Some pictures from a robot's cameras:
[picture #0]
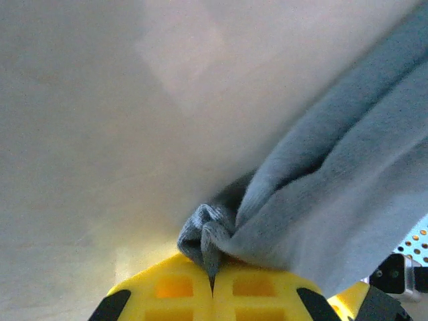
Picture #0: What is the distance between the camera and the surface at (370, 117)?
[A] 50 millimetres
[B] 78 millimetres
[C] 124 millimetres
[B] 78 millimetres

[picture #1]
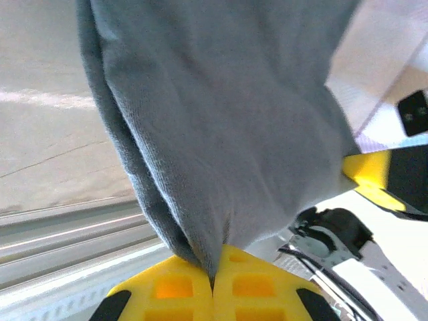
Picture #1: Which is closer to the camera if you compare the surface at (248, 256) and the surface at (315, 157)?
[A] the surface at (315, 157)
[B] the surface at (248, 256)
[B] the surface at (248, 256)

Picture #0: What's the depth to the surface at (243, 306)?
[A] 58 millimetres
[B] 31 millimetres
[A] 58 millimetres

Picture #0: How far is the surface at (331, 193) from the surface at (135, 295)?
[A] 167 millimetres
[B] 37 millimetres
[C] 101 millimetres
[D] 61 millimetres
[D] 61 millimetres

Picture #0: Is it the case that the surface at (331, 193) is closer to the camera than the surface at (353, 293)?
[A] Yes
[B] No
[A] Yes

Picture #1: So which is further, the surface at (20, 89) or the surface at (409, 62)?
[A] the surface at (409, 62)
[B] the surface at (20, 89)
[A] the surface at (409, 62)

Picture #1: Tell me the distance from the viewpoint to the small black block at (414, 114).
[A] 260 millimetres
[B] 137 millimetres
[A] 260 millimetres

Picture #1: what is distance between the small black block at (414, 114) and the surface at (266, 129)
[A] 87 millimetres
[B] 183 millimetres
[B] 183 millimetres

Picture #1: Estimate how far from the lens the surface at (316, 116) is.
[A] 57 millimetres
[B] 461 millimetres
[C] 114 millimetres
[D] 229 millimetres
[D] 229 millimetres

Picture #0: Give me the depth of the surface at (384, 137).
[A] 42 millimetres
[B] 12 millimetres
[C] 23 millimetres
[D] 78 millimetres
[D] 78 millimetres

